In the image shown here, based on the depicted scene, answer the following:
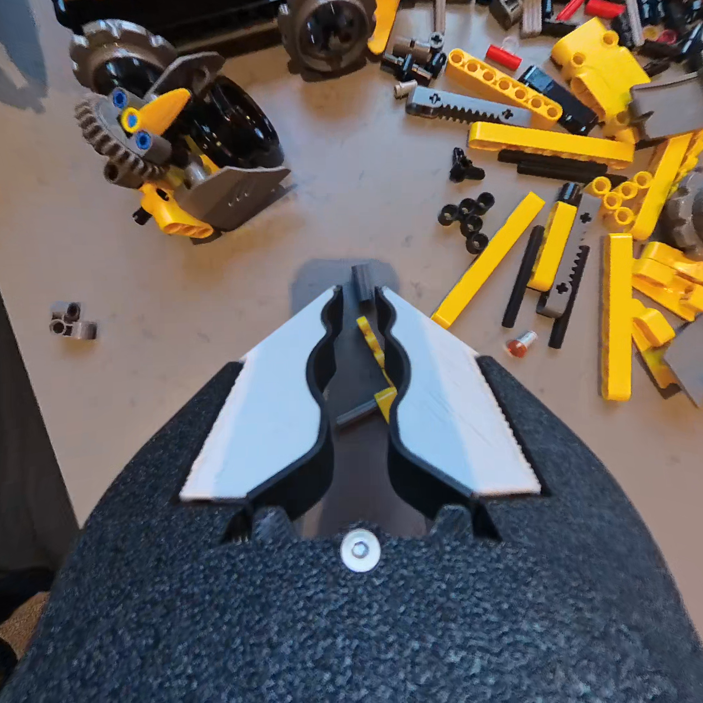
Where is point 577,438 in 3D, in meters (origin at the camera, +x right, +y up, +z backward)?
(0.049, -0.018, -0.075)

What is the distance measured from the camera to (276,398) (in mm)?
85

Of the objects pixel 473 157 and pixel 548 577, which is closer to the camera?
pixel 548 577

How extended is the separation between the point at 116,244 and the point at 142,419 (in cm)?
7.9

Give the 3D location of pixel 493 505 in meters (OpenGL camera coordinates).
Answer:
(0.025, -0.027, -0.063)

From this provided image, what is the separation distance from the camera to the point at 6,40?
15.8 centimetres

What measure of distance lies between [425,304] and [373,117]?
89 mm

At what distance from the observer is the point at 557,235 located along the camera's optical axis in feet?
0.47

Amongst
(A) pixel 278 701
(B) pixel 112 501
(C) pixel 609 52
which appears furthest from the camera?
(C) pixel 609 52

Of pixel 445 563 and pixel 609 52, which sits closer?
pixel 445 563

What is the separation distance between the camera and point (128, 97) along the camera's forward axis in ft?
0.36

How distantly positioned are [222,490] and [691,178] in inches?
7.65

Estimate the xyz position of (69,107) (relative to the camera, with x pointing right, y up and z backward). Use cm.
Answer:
(-12.9, 11.3, -15.8)

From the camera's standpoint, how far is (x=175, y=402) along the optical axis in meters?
0.16

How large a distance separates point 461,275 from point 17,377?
11.80 inches

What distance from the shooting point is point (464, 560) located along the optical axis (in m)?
0.05

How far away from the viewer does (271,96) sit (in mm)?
154

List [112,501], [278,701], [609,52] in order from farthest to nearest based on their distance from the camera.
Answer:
[609,52]
[112,501]
[278,701]

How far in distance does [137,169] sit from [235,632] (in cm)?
12.9

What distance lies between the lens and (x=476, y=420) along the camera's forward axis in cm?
7.8

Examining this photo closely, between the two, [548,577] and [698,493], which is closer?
[548,577]

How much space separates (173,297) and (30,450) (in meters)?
0.19

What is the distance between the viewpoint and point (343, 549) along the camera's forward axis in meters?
0.06
